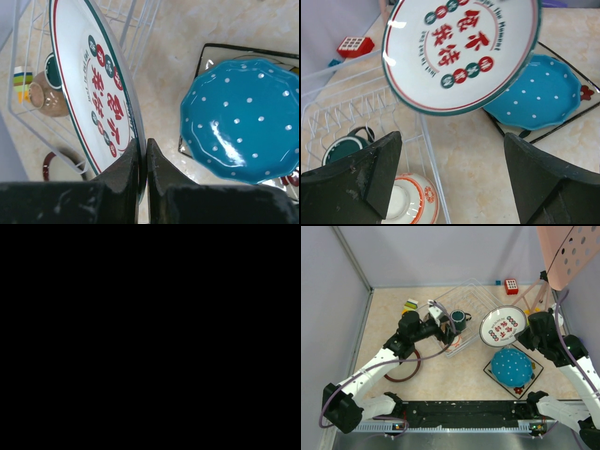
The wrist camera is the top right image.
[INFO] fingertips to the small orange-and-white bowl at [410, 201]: 200 mm.
